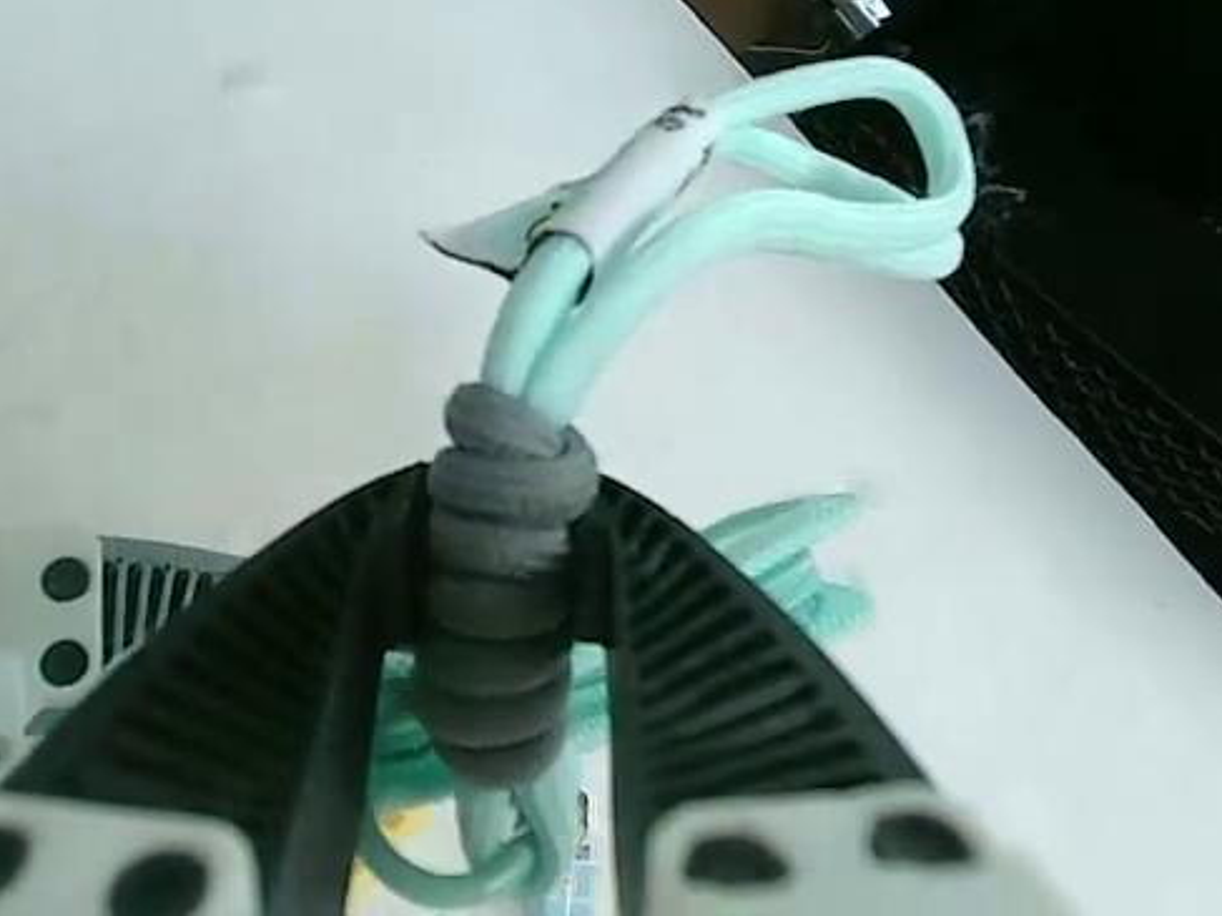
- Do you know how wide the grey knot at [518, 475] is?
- Something like 0.016 m.
